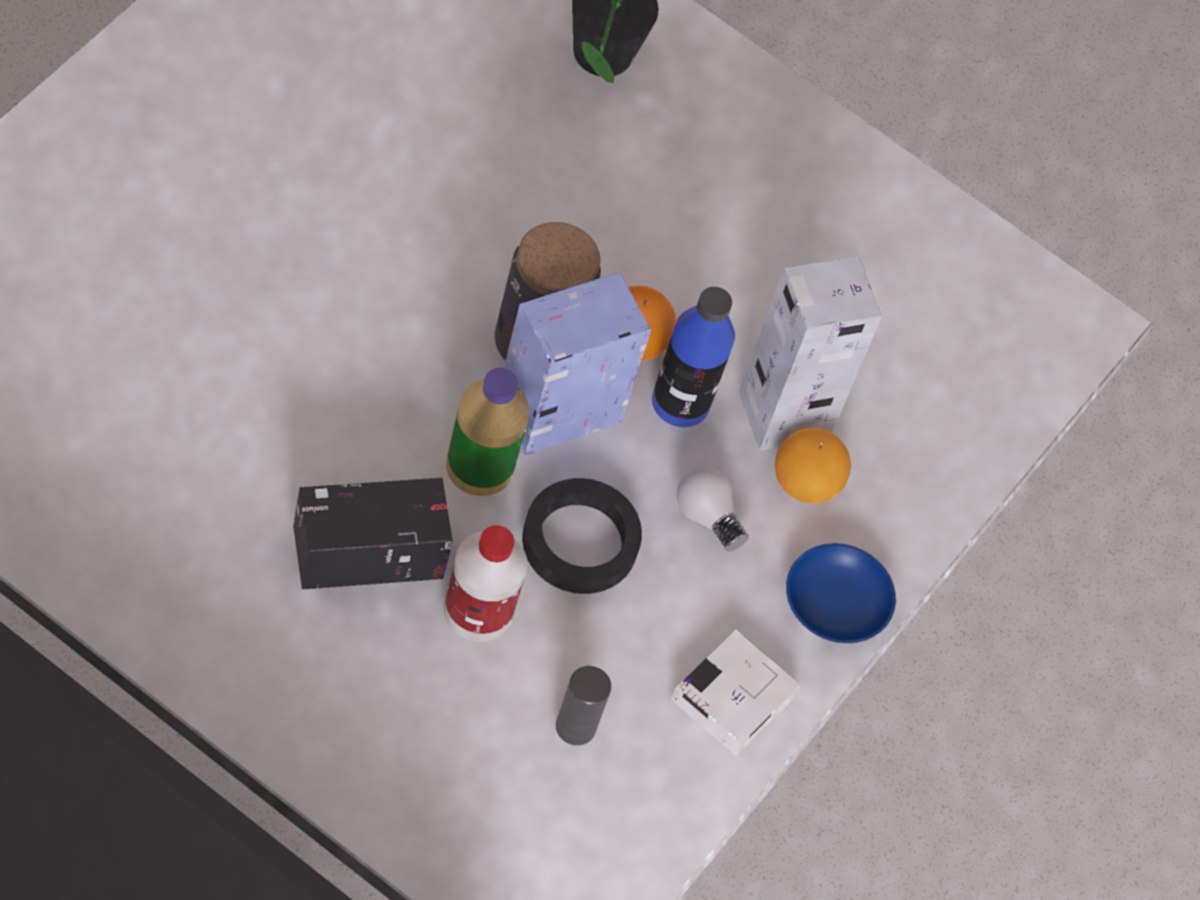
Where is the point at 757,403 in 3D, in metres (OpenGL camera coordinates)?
(0.146, 0.043, -3.105)

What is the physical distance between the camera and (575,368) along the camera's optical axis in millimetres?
2974

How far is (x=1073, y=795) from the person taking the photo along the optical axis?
4.011 meters

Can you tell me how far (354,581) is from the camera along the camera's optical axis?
2980mm

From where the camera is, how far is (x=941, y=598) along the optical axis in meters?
4.118

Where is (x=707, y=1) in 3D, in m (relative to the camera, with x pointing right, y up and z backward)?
(0.145, 0.604, -4.524)

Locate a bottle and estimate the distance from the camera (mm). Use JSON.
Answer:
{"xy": [488, 434], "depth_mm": 2963}

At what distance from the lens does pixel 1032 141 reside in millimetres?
4492

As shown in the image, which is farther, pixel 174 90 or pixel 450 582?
pixel 174 90

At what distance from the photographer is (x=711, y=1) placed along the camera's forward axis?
14.846 feet

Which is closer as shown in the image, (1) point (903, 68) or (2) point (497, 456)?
(2) point (497, 456)

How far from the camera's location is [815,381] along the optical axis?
303.3cm

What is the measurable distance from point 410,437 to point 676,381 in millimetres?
249

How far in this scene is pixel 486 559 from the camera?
2886 millimetres

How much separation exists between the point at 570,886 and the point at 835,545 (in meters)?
0.416

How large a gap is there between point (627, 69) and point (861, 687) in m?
1.017

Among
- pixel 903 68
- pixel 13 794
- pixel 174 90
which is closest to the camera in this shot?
pixel 13 794

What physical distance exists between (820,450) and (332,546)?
0.462 meters
